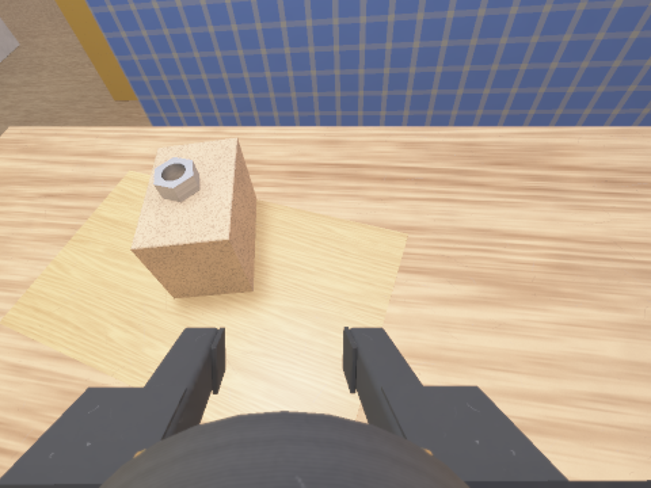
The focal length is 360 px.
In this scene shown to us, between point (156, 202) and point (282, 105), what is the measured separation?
0.60 m

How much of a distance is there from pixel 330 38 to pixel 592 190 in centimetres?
51.6

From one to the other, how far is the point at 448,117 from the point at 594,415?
2.176 feet

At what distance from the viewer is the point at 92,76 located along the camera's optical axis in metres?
1.94

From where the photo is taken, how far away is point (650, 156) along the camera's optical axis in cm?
39.9

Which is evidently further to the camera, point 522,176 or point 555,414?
point 522,176

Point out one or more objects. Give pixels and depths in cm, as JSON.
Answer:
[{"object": "nut", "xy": [181, 186], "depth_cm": 27.4}, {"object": "box", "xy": [201, 225], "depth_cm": 26.9}]

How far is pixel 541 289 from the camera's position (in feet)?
1.06

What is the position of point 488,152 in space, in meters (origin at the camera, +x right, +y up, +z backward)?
(0.175, 0.100, -0.417)

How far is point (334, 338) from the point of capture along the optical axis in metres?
0.30

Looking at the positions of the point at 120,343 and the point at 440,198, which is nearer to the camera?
the point at 120,343

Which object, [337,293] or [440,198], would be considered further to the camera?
[440,198]

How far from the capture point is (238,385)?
28.4 centimetres

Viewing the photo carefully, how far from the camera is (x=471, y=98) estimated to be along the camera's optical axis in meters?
0.76

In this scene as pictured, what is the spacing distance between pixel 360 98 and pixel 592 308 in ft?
2.00

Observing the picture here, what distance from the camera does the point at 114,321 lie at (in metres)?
0.32

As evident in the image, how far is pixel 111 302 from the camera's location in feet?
1.08

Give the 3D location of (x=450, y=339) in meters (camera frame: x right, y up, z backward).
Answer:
(0.097, -0.076, -0.301)
